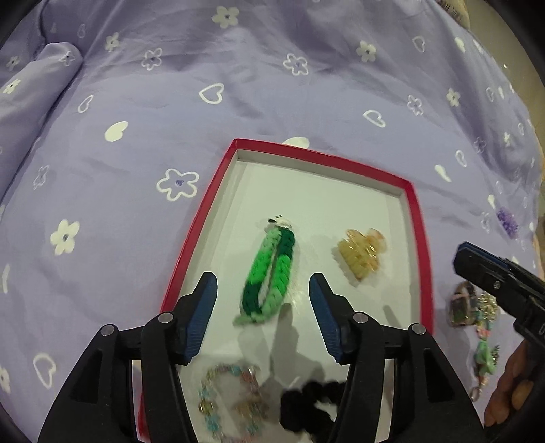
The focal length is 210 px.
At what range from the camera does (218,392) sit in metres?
0.12

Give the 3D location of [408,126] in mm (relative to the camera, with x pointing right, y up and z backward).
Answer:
(244, 165, -264)

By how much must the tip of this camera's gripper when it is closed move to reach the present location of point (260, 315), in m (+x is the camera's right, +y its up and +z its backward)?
(-0.002, -0.030, -0.012)

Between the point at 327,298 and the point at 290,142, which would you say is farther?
the point at 290,142

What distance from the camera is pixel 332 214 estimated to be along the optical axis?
20.1 centimetres

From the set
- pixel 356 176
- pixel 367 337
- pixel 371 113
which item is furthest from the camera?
pixel 371 113

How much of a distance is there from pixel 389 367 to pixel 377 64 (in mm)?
433

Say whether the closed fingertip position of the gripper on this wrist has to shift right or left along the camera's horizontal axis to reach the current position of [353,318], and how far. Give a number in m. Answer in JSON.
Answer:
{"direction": "right", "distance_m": 0.037}

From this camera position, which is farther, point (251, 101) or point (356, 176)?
point (251, 101)

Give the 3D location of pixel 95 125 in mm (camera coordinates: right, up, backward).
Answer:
(-247, 146, -212)

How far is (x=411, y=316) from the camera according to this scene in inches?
5.85

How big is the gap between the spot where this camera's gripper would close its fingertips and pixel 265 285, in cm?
2.8

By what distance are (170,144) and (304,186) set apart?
0.16 m

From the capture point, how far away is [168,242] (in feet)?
0.54

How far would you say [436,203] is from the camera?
0.21 metres

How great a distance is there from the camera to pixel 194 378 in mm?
119

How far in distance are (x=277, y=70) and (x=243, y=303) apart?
306mm

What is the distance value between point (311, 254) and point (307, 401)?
122 mm

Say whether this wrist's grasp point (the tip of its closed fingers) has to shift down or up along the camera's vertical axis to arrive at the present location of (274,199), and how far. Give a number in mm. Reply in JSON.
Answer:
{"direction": "up", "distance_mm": 59}

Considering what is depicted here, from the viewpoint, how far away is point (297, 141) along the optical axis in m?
0.24

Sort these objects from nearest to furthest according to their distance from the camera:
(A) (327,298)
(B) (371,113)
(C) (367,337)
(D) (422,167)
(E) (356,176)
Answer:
(C) (367,337)
(A) (327,298)
(E) (356,176)
(D) (422,167)
(B) (371,113)

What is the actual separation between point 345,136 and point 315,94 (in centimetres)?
8.1

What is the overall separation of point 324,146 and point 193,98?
187 millimetres

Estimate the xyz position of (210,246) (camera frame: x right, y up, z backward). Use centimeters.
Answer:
(-4.4, -1.8, -17.4)

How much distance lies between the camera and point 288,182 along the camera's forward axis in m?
0.22

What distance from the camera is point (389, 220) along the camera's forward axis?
0.665ft

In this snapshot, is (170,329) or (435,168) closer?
(170,329)
